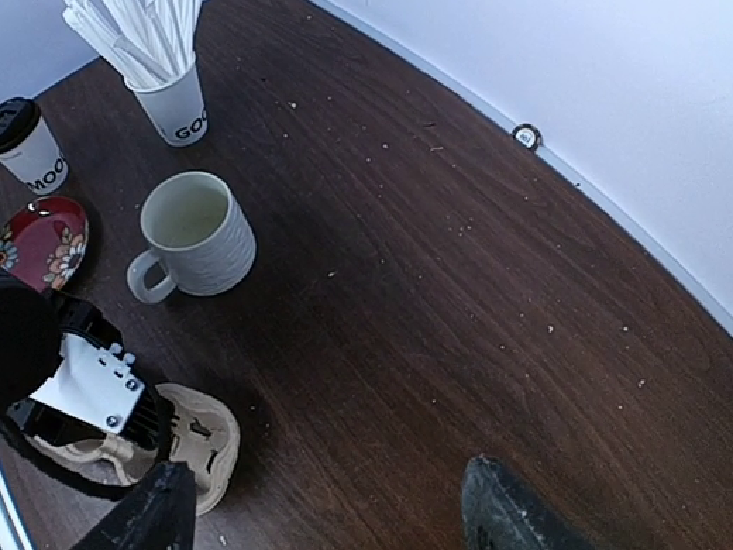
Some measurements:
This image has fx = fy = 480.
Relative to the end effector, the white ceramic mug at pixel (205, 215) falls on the left.
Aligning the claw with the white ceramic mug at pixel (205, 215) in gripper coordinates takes 12.0 cm to the left and 8.7 cm down.
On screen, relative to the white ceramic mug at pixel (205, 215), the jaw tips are lower.
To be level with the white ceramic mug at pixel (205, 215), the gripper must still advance 38.3 cm.
